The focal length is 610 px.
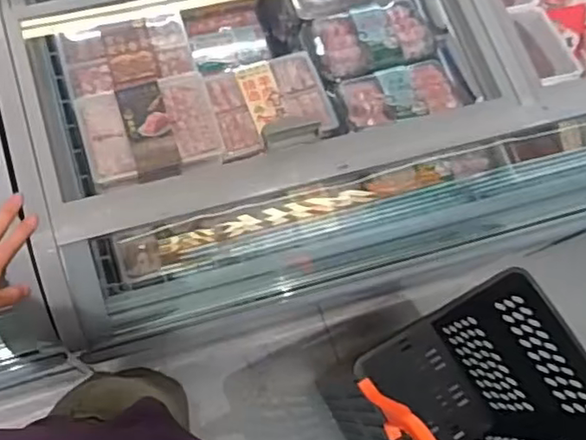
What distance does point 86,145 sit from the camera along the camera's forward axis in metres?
1.005

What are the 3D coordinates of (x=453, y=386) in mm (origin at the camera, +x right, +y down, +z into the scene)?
(383, 411, 1593)

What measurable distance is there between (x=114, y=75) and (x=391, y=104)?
528mm

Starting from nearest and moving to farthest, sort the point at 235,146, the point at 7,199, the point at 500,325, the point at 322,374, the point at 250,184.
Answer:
1. the point at 7,199
2. the point at 250,184
3. the point at 235,146
4. the point at 500,325
5. the point at 322,374

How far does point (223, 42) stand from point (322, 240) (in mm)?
519

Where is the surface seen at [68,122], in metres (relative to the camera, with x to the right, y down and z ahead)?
(-0.389, -0.170, 1.017)

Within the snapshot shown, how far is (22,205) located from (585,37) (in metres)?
1.243

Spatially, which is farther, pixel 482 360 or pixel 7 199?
pixel 482 360

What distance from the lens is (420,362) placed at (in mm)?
1601

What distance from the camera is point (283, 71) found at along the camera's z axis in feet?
3.899

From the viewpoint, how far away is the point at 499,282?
1.361 metres

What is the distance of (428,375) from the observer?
1.606 m

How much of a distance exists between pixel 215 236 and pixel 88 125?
291mm

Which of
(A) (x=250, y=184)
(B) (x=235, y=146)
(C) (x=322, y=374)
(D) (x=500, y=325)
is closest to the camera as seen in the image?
(A) (x=250, y=184)

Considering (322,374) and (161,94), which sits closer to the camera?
(161,94)

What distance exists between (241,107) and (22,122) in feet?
1.542

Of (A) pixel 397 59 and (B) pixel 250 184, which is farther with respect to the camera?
(A) pixel 397 59

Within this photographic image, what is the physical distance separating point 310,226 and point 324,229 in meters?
0.031

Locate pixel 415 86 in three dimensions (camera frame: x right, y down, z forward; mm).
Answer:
(227, -258, 1248)

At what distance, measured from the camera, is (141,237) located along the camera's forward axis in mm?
1017

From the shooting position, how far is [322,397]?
5.162 ft

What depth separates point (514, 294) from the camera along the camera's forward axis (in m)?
1.331

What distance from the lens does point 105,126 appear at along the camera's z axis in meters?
1.020
